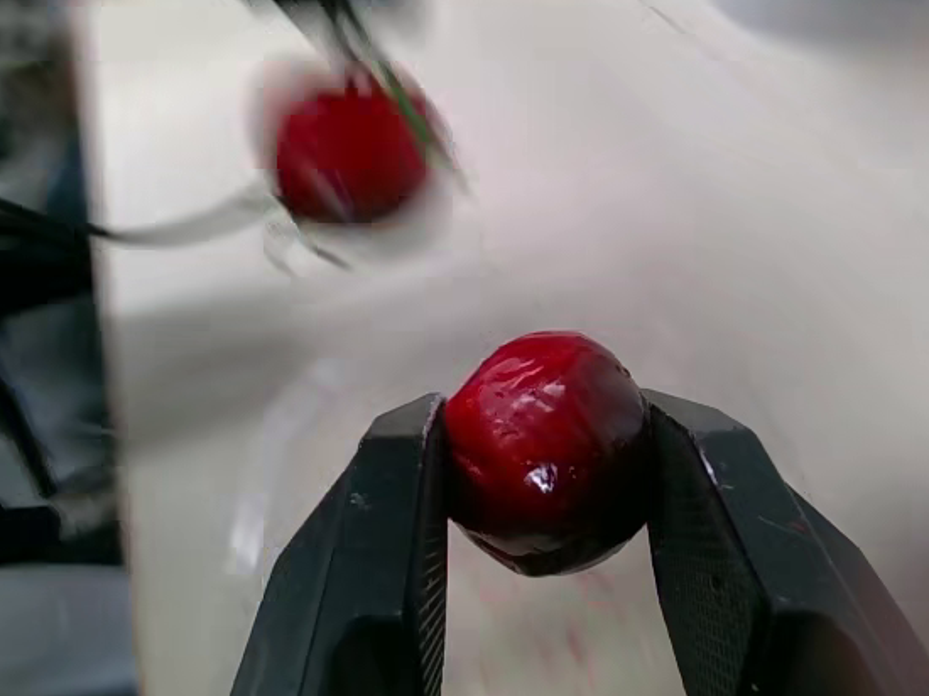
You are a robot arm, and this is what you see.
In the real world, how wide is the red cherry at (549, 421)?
2.5 centimetres.
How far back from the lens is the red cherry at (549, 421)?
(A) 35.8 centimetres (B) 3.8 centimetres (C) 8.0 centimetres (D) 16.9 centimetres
(C) 8.0 centimetres
